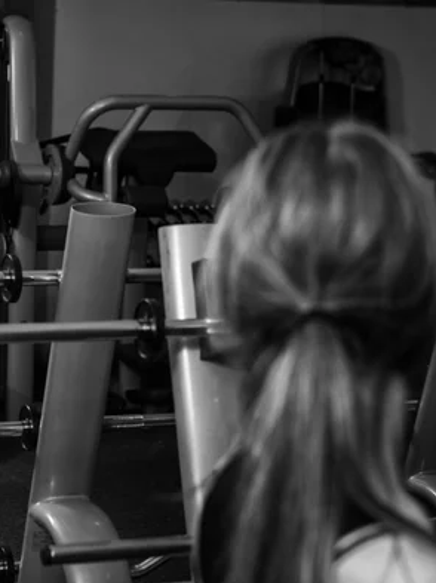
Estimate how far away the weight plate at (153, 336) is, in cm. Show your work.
Opposite edges: (148, 297), (150, 363)
Actual span ≈ 9.5 cm
Span in the image = √((150 - 148)² + (363 - 297)²) = 66 px
Focal length ≈ 1170 px
Depth = focal length × actual span / span in the image = 1170 × 9.5 / 66 = 168.4 cm
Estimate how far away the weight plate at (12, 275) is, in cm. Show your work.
Opposite edges: (12, 252), (11, 303)
Actual span ≈ 9.1 cm
Span in the image = √((12 - 11)² + (303 - 252)²) = 51 px
Depth = focal length × actual span / span in the image = 1170 × 9.1 / 51 = 208.8 cm
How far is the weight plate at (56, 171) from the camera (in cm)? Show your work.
Opposite edges: (56, 144), (58, 205)
Actual span ≈ 21.3 cm
Span in the image = √((58 - 56)² + (205 - 144)²) = 61 px
Depth = focal length × actual span / span in the image = 1170 × 21.3 / 61 = 408.5 cm
